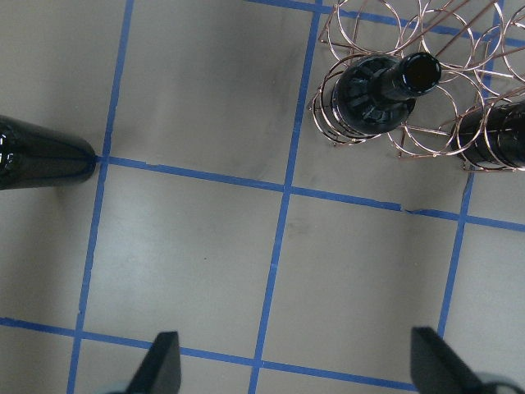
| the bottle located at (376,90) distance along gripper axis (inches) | 6.4 |
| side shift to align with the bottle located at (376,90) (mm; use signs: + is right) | +79 |
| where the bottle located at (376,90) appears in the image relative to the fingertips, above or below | above |
